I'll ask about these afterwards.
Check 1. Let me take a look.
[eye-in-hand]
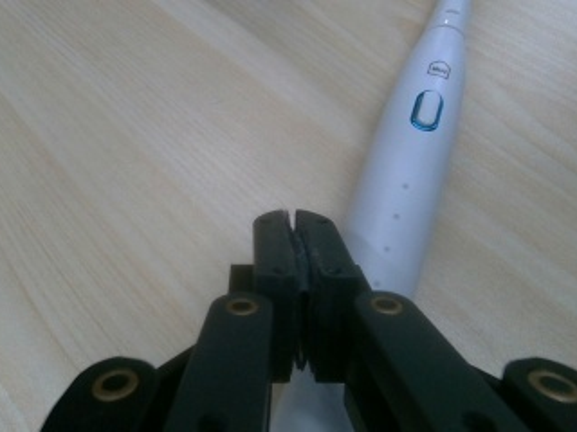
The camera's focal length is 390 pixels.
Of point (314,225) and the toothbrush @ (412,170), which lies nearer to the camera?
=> Point (314,225)
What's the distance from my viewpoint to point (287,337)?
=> Approx. 8 cm
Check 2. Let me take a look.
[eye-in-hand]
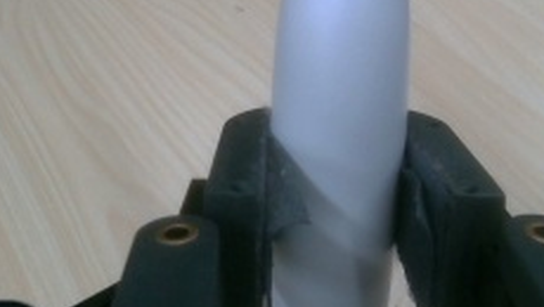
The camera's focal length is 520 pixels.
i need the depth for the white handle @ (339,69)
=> Approx. 8 cm
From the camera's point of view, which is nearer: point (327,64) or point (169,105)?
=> Point (327,64)
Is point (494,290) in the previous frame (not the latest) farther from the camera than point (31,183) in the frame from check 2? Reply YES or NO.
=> NO
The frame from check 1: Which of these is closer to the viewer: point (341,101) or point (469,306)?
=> Point (469,306)
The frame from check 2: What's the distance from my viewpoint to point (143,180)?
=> Approx. 30 cm
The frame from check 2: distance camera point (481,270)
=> Approx. 8 cm
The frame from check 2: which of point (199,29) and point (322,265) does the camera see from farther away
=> Point (199,29)
